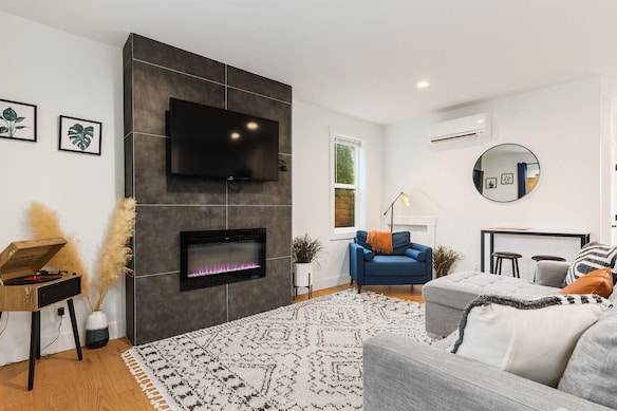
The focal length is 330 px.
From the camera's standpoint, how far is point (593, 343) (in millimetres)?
845

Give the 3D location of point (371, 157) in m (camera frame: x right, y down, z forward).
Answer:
(1.05, -0.79, 5.51)

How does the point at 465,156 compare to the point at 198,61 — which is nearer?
the point at 198,61

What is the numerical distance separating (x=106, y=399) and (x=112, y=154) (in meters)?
1.92

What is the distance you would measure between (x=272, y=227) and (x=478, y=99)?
3.22 m

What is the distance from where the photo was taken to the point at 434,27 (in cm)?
261

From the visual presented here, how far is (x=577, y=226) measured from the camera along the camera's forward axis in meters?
3.75

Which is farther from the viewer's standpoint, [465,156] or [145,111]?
[465,156]

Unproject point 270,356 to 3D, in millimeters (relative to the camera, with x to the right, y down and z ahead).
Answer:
(-279, 1128, 2459)

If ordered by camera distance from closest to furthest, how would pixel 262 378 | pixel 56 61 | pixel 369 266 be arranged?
pixel 262 378, pixel 56 61, pixel 369 266

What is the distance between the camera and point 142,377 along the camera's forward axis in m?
2.19

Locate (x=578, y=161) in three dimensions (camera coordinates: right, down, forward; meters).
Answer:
(3.10, -0.51, 3.76)

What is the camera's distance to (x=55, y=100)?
8.62ft

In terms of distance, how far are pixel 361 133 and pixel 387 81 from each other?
1.61 meters

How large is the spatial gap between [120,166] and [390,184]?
13.4 feet

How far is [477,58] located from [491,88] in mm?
973

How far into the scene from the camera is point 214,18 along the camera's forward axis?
98.5 inches

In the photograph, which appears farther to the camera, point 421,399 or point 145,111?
point 145,111

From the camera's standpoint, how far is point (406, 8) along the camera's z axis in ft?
7.78

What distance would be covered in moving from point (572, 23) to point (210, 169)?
317cm

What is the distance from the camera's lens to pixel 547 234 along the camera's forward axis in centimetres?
368

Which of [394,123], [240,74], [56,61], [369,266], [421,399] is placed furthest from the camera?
[394,123]

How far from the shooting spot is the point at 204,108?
302 cm
